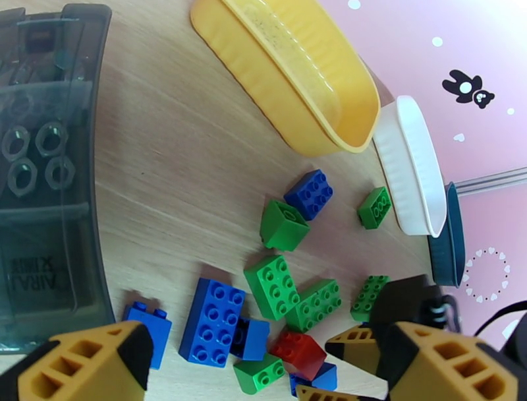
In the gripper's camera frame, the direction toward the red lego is down.
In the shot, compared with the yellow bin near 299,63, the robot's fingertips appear lower.
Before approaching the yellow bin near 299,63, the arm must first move 42 mm right and 100 mm up.
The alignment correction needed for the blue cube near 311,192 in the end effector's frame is 44 mm right and 27 mm down.
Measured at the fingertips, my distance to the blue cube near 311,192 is 193 mm.
